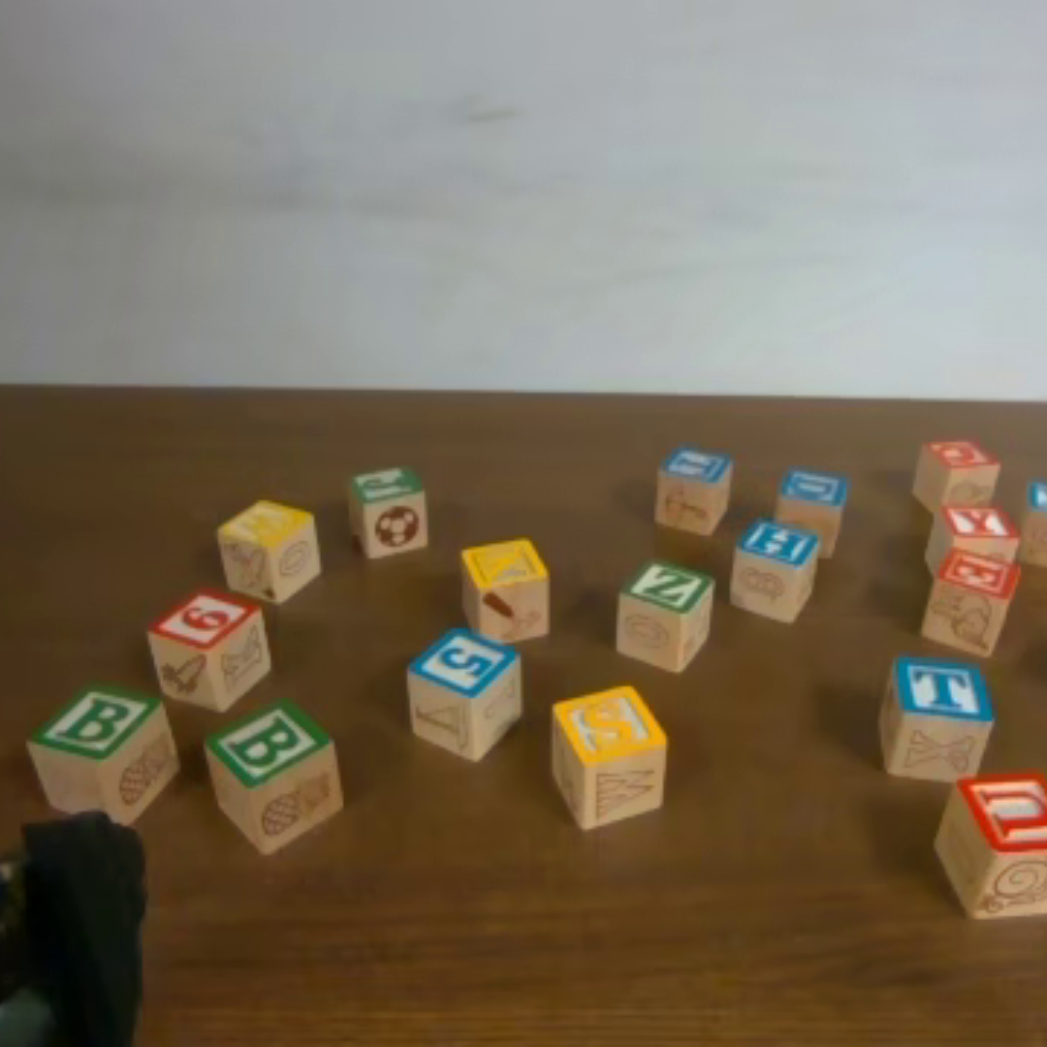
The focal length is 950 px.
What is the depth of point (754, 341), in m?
0.61
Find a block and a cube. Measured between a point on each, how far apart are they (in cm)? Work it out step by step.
Block: pixel (603, 728), depth ≈ 31.1 cm
Cube: pixel (106, 760), depth ≈ 29.2 cm
Gap across the image ≈ 15.4 cm
Depth gap = 31.1 - 29.2 = 1.9 cm
Total distance = √(gap across the image² + depth gap²) = √(15.4² + 1.9²) = 15.5 cm
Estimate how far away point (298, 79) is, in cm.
52.4
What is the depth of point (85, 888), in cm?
7.8
